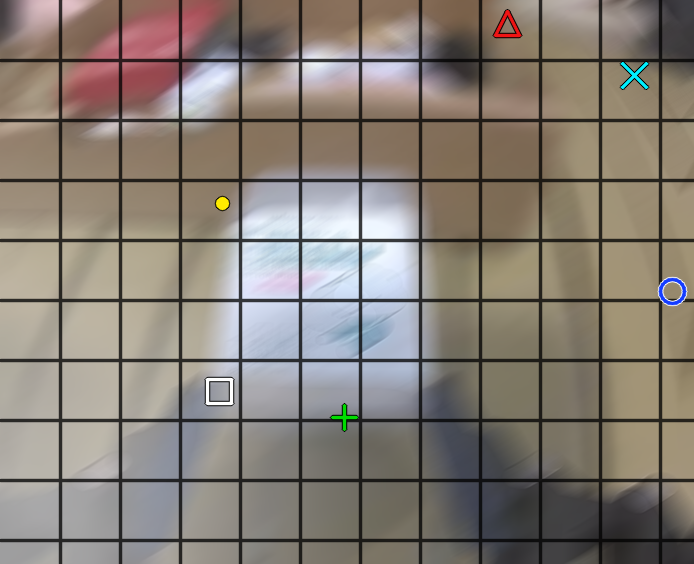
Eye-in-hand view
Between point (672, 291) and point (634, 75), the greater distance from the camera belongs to point (634, 75).
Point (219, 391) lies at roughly 0.110 m from the camera.
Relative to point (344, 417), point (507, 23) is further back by 0.063 m.
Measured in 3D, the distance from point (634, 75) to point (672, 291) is 0.238 m.
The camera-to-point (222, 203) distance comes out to 0.174 m.
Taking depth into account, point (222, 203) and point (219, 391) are 0.092 m apart.
